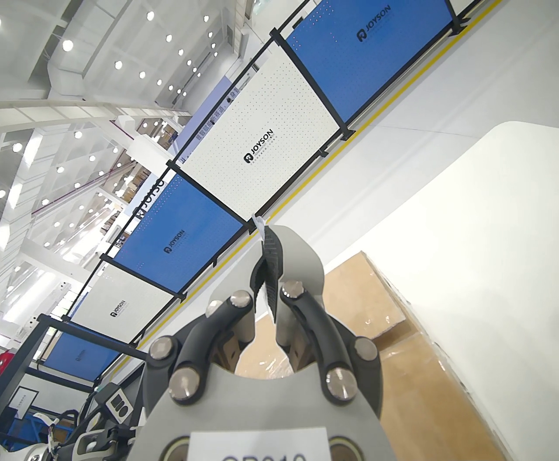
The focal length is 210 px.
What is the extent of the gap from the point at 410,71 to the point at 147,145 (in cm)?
487.3

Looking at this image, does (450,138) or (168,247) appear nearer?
(450,138)

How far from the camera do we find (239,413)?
52 mm

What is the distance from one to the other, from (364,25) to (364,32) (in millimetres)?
61

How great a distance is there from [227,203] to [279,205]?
1.900 feet

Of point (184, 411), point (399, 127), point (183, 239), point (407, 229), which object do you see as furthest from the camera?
point (183, 239)

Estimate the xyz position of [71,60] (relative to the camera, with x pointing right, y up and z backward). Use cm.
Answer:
(-365.0, 304.2, -344.8)

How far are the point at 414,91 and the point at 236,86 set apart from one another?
1637mm

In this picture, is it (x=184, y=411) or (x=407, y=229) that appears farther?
(x=407, y=229)

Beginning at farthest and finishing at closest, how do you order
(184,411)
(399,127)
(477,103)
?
(399,127) > (477,103) > (184,411)

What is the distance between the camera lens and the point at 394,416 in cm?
13.7

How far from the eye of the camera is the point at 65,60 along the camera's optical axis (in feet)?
10.987

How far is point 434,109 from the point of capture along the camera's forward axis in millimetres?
1529

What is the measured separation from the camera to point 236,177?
222.4 centimetres

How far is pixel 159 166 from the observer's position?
4.747m

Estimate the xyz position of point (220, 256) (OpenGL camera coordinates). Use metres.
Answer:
(-0.737, -0.417, -2.936)

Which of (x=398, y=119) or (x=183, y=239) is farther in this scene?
(x=183, y=239)

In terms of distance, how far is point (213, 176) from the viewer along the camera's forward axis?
85.20 inches

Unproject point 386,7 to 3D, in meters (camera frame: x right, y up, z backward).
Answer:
(1.020, 1.978, -1.716)

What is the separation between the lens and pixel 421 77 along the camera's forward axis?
1.864 metres

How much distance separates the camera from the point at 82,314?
2739 mm

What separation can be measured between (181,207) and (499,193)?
240.7cm

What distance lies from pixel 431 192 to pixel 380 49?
2277 mm
